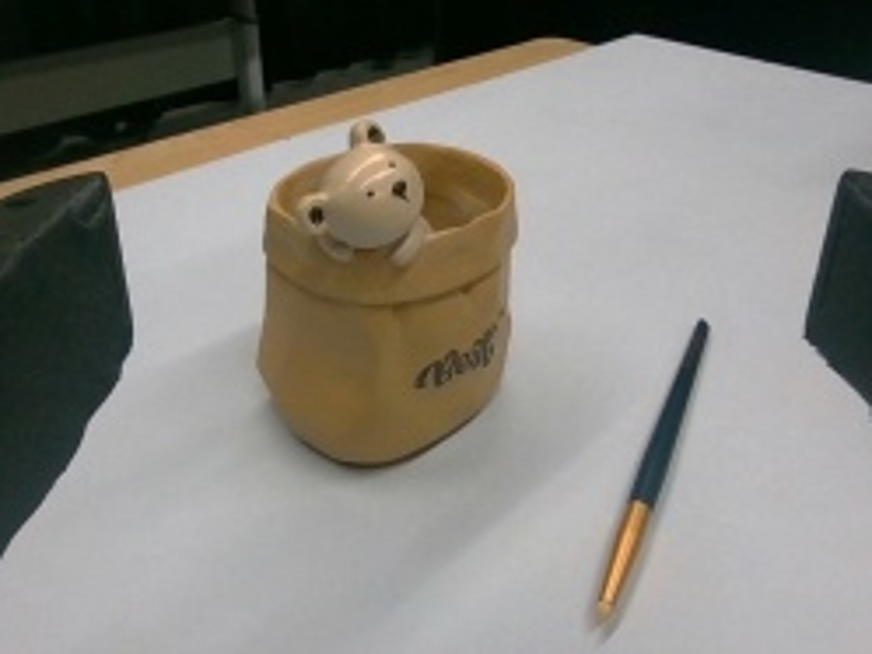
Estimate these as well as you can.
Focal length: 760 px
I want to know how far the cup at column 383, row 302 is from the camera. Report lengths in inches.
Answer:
8.3 in
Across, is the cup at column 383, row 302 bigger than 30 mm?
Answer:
Yes
